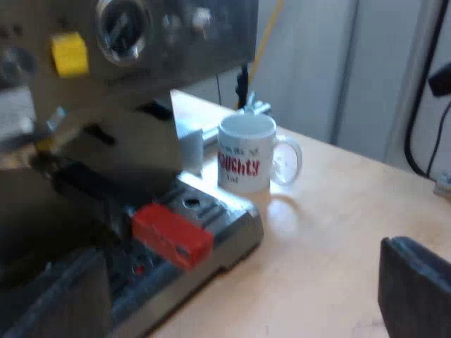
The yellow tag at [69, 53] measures 2.1 cm across.
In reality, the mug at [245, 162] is 11.4 cm wide.
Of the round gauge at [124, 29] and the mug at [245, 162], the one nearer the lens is the round gauge.
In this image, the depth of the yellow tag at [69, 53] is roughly 24.7 cm.
